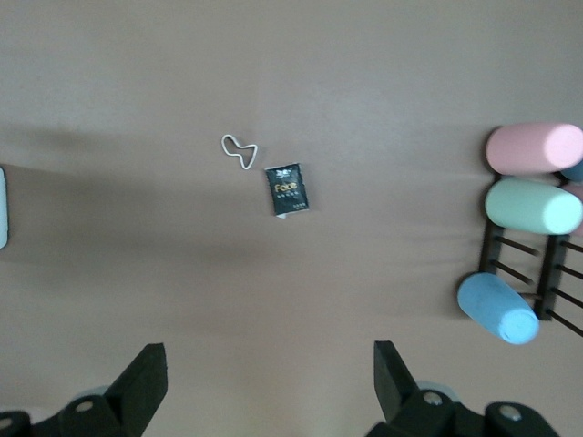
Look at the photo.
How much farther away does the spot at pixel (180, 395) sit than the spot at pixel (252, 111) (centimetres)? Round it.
By about 10 centimeters.
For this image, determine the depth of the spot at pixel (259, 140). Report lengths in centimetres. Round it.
Approximately 54 centimeters.
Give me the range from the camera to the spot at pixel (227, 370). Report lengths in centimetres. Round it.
About 62 centimeters.
